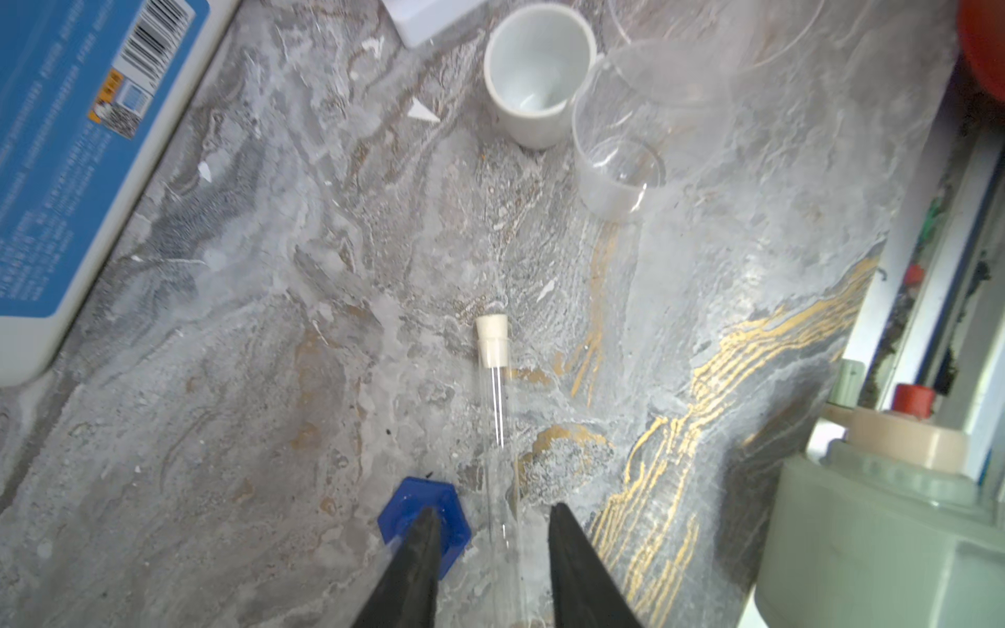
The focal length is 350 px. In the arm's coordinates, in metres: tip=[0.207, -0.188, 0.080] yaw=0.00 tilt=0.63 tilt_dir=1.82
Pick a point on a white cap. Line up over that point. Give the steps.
White cap: at (493, 325)
Going straight down, the gripper lands at: (515, 464)
Gap right in the image ≈ -0.009 m
Gap up in the image ≈ 0.059 m
Image right, in the arm's axes = (cos(yaw), sin(yaw)) = (cos(0.00), sin(0.00)) = (1.000, 0.000)
Image up, in the arm's axes = (-sin(yaw), cos(yaw)) = (0.000, 1.000)
Move = gap right · image right + gap up · image up = -0.009 · (1.000, 0.000) + 0.059 · (0.000, 1.000) = (-0.009, 0.059) m
Goal = tip + move = (0.207, -0.188) + (-0.009, 0.059) = (0.198, -0.129) m
Distance to move = √((-0.009)² + 0.059²) = 0.060 m
Already lined up (within 0.02 m)? 0.060 ≥ 0.02, so no
